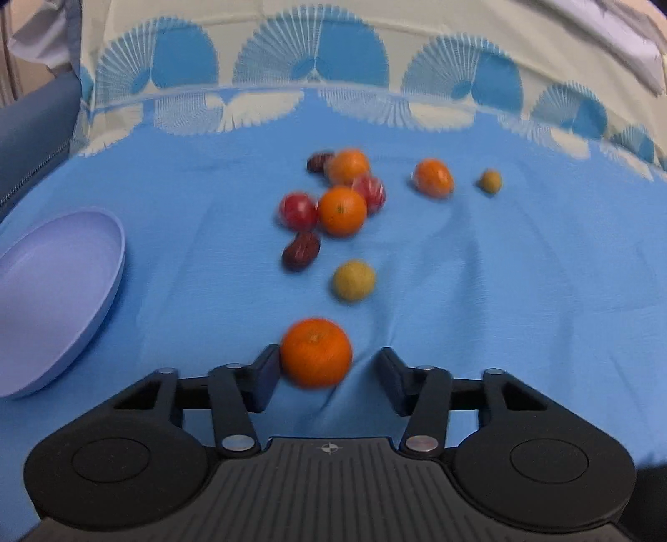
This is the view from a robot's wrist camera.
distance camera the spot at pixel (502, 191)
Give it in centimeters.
28.9 cm.
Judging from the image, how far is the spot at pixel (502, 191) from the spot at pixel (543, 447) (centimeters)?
30.8 cm.
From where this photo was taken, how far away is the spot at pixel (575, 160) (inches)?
15.2 in.
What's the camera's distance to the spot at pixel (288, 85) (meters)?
0.466 m.
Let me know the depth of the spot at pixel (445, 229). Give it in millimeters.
239 mm.
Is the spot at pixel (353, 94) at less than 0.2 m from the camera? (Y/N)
N.
